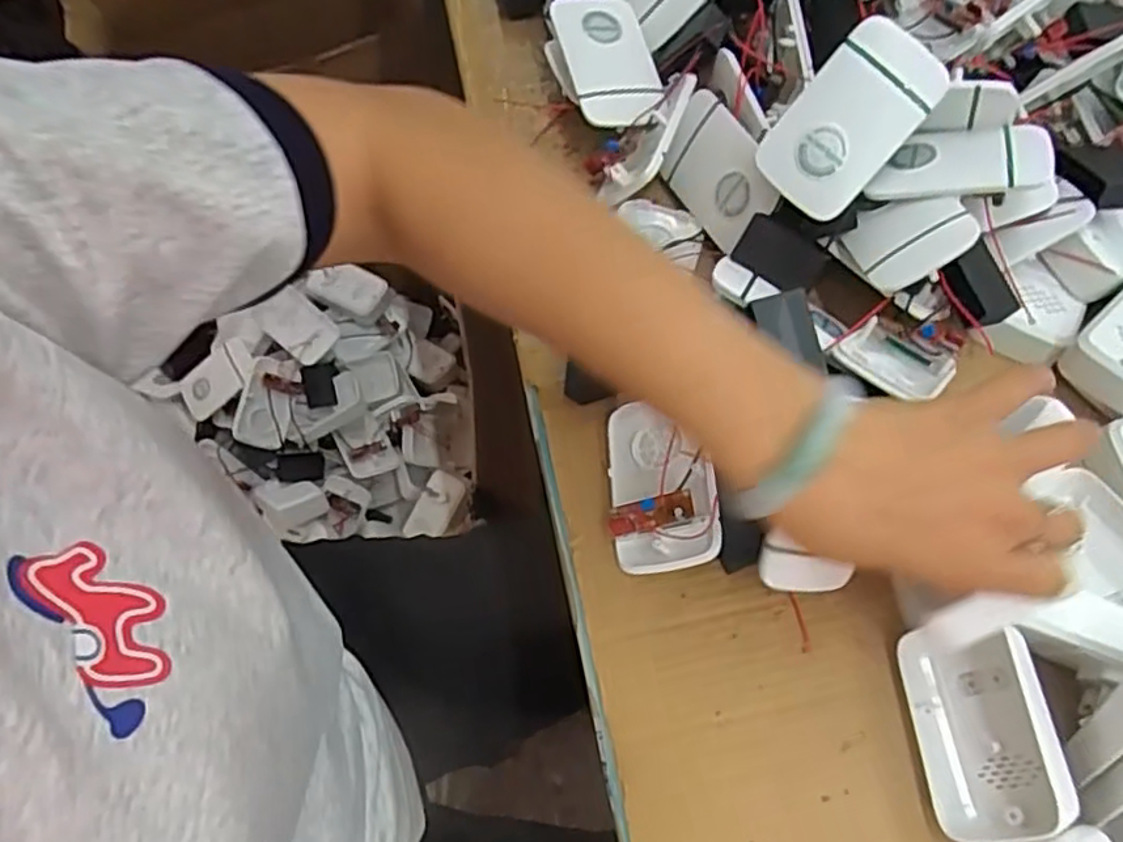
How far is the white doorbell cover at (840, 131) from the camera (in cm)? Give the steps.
Opposite edges: (917, 40), (782, 198)
True size ≈ 11.2 cm
Apparent size = sqrt((917 - 782)^2 + (198 - 40)^2) = 208 px
Focal length ≈ 780 px
Distance from the camera = focal length * true size / apparent size = 780 * 11.2 / 208 = 42.0 cm
